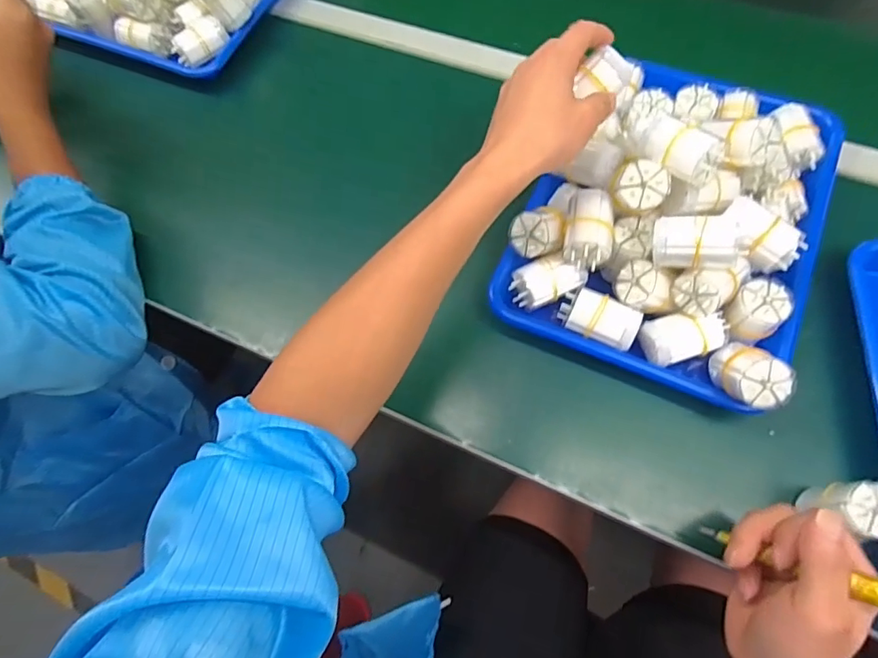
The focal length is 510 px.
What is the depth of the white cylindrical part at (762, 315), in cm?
41.2
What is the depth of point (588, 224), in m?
0.42
